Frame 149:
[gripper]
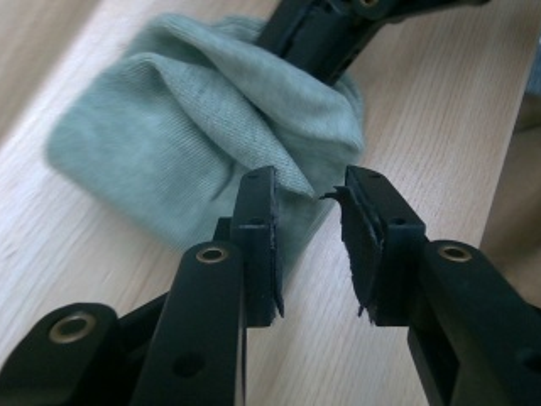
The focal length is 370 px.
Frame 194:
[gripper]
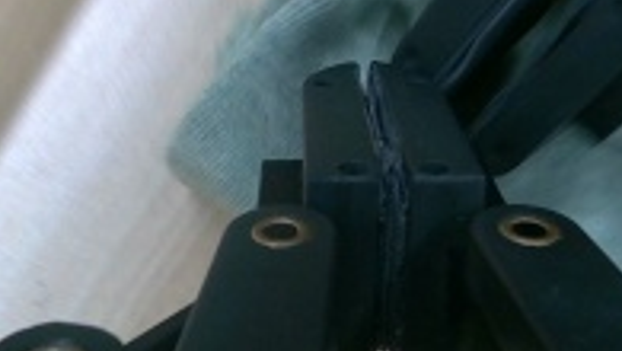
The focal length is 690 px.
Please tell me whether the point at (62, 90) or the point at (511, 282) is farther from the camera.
the point at (62, 90)
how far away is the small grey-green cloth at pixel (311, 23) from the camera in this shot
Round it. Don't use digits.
eleven centimetres
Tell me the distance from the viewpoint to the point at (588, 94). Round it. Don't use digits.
eight centimetres
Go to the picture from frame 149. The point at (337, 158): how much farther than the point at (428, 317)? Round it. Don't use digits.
four centimetres
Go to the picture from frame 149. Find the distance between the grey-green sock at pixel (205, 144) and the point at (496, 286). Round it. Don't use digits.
eight centimetres
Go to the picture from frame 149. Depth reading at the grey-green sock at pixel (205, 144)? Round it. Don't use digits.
eleven centimetres
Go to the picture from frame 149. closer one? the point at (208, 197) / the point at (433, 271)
the point at (433, 271)
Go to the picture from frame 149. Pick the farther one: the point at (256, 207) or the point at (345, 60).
the point at (345, 60)
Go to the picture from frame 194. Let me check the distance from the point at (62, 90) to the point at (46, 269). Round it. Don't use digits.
three centimetres
